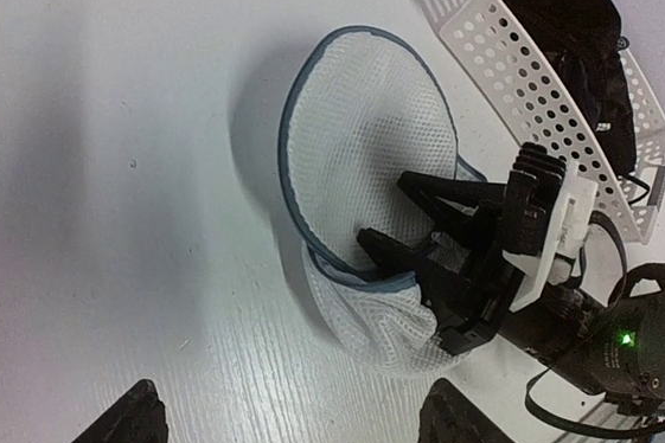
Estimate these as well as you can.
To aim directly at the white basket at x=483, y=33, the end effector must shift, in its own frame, up.
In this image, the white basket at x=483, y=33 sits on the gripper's right.
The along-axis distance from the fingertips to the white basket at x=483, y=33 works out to 27.1 centimetres.
